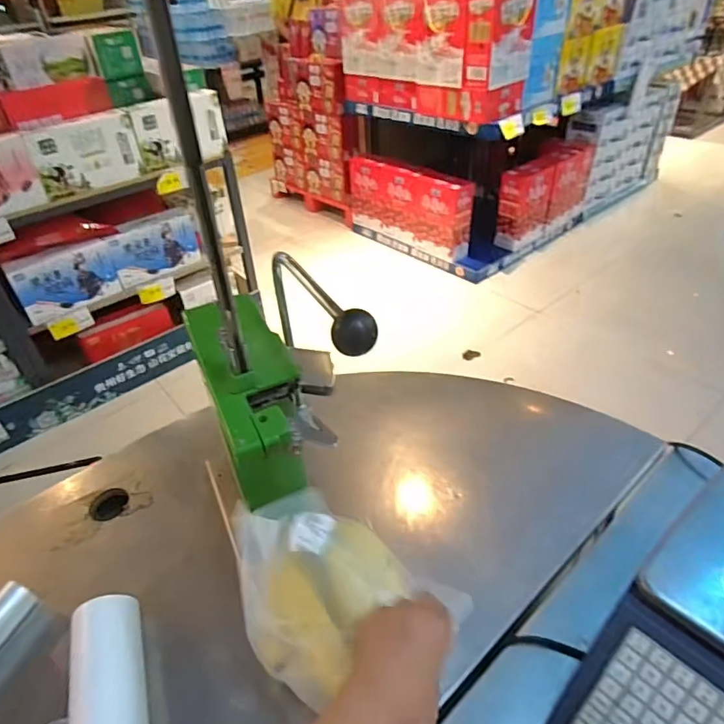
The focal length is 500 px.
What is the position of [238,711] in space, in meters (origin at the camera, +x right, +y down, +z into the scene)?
(-0.132, 0.369, 0.528)

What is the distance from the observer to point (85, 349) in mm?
1989

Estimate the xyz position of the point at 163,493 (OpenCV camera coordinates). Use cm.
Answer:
(-30.5, 20.0, 74.7)

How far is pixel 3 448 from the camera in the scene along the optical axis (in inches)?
73.07

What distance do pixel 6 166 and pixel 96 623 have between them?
1.61 m

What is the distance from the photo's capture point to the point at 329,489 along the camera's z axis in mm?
854

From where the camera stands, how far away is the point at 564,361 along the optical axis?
7.624 ft

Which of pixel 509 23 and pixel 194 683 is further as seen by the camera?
pixel 509 23

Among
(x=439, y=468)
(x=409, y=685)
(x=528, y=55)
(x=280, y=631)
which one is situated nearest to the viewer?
(x=409, y=685)

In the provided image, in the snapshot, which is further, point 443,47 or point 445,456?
point 443,47

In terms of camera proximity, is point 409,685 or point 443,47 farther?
point 443,47

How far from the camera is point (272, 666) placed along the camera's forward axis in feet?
1.61

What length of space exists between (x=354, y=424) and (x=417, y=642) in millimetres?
521

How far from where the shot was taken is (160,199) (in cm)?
201.8

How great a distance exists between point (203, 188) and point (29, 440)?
6.652ft

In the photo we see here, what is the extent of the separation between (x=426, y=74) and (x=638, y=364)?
167.2 cm

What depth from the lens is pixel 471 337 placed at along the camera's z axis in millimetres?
2402

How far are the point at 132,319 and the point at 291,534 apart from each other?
1835mm

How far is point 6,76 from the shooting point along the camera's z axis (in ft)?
5.69

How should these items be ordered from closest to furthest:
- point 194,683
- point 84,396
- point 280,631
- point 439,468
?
point 280,631 → point 194,683 → point 439,468 → point 84,396

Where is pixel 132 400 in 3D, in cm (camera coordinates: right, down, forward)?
(-103.5, 17.3, 218.1)

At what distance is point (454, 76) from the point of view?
232.1cm

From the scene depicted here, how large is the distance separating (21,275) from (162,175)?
2.058 ft
